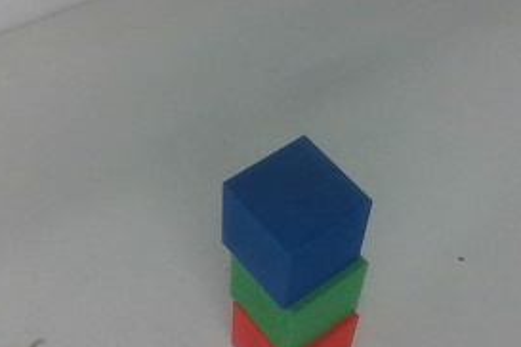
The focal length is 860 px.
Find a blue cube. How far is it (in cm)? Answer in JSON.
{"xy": [294, 208], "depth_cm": 39.0}
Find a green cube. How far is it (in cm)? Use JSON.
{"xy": [298, 323], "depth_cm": 42.6}
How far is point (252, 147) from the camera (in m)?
0.60
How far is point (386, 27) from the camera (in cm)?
68.1
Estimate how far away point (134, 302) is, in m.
0.53
